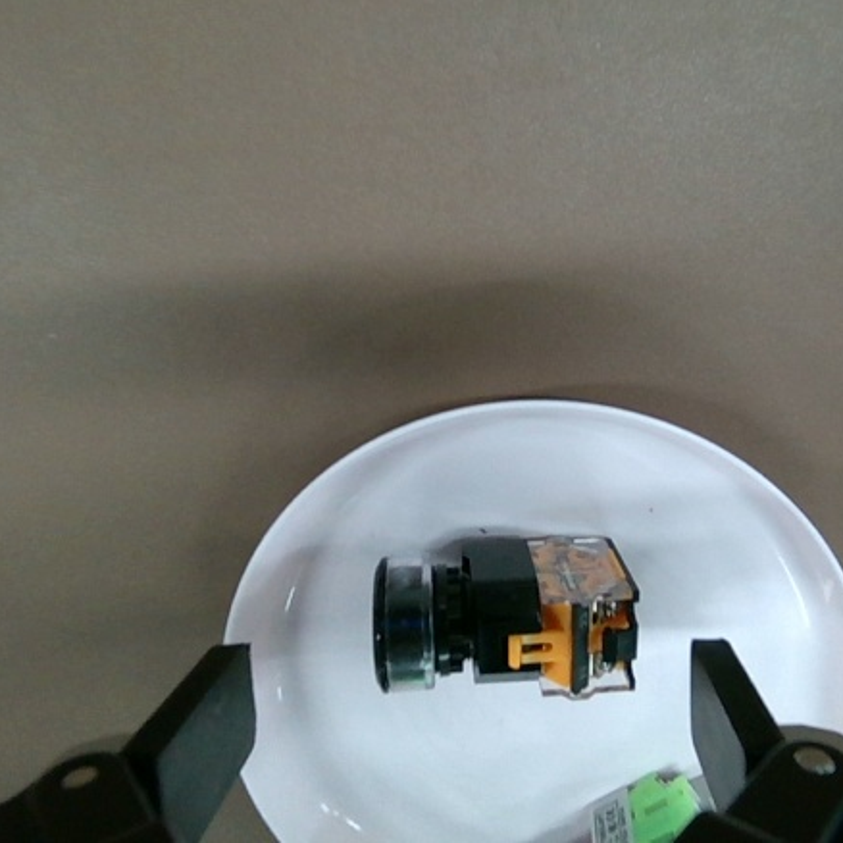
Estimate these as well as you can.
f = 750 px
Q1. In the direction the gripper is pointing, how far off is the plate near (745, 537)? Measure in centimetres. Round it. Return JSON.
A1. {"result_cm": 5}

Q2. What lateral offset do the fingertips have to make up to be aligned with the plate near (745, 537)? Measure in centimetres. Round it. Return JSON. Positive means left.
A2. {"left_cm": -8}

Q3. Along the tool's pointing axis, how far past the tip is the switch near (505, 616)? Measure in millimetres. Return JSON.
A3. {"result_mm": 21}

